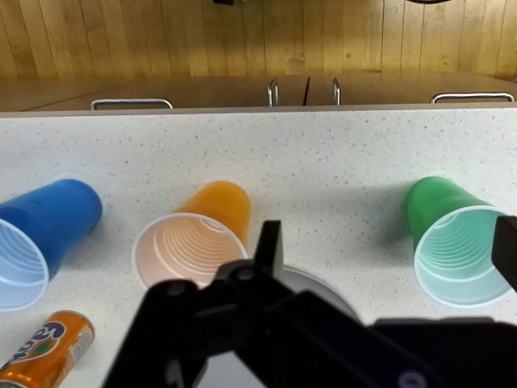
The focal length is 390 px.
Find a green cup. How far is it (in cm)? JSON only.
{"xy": [453, 210], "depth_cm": 29.5}
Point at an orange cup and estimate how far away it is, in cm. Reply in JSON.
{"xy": [192, 240], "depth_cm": 39.1}
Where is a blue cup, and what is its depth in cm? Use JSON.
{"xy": [24, 230], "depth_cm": 30.2}
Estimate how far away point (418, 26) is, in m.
1.144
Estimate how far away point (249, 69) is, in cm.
119.6
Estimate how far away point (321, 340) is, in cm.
8.0
